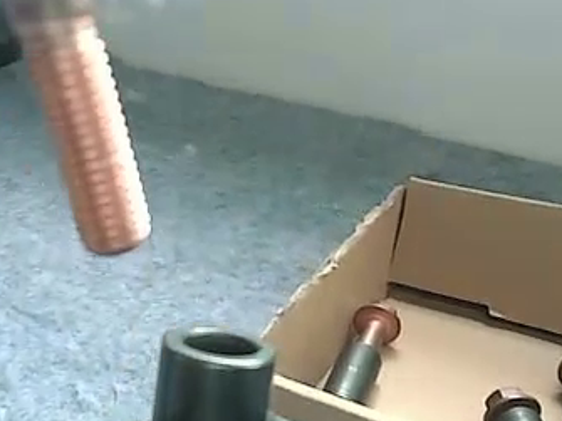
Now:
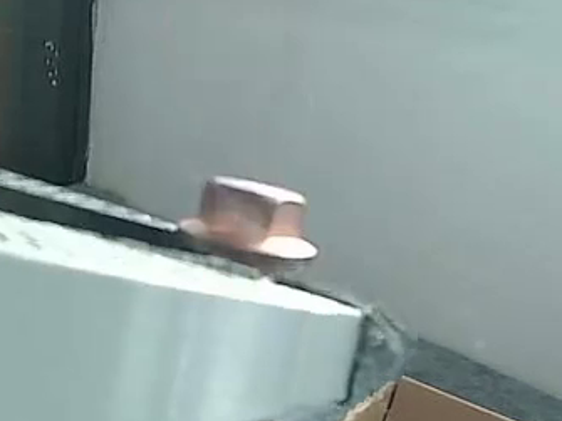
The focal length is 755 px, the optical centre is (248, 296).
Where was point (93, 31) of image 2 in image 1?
out of view
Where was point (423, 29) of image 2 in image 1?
out of view
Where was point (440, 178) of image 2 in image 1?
out of view
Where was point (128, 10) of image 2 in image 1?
out of view
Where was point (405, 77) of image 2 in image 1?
out of view
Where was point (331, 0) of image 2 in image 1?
out of view
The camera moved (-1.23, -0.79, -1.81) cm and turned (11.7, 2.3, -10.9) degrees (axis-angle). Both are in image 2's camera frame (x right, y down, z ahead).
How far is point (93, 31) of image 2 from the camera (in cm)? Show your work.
Match in image 1: out of view, so can't triangulate
Depth ≈ 73.6 cm
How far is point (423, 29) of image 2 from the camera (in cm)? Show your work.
Match in image 1: out of view, so can't triangulate
Depth ≈ 50.7 cm
